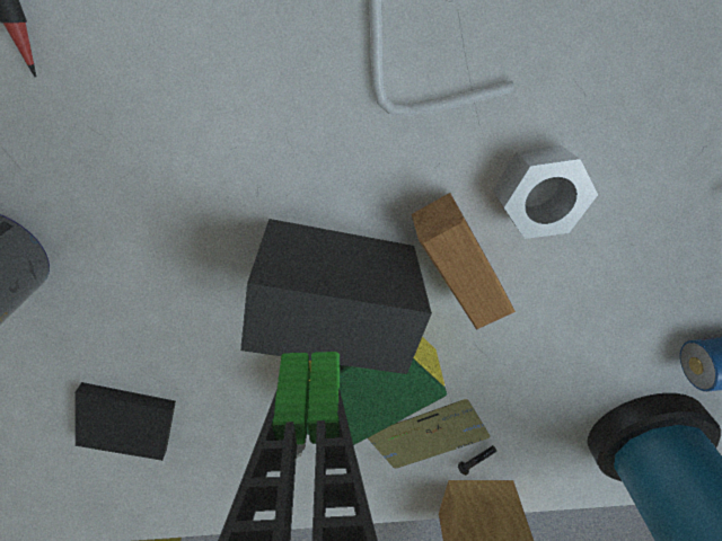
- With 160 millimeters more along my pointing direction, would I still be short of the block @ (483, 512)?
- Nope
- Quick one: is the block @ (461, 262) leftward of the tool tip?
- Nope
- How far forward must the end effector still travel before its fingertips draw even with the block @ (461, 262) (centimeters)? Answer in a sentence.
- To be level with the block @ (461, 262), the gripper must still advance 7.9 centimeters.
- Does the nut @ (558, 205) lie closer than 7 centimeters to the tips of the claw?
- Nope
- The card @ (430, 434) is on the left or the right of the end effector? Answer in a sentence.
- For alignment with the card @ (430, 434), the direction of travel is right.
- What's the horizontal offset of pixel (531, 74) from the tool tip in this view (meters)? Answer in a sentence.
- The lateral move that lines the hand up with pixel (531, 74) is 0.098 meters right.
